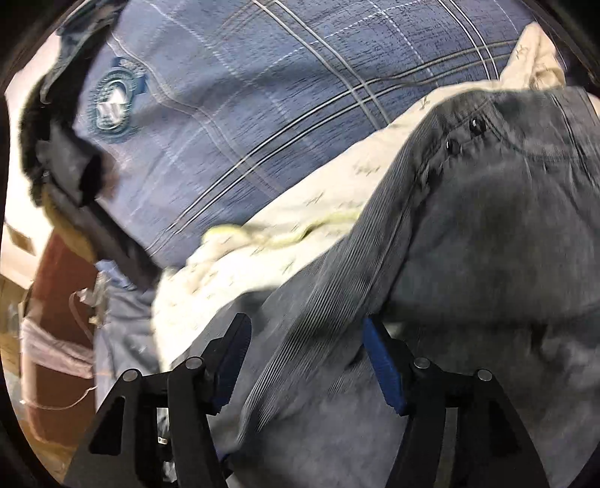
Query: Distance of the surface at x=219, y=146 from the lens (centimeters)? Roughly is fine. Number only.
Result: 25
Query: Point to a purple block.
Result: not in frame
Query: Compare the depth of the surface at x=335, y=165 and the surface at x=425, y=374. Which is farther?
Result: surface at x=335, y=165
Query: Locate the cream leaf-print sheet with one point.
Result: x=240, y=278
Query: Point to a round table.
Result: can't see any round table
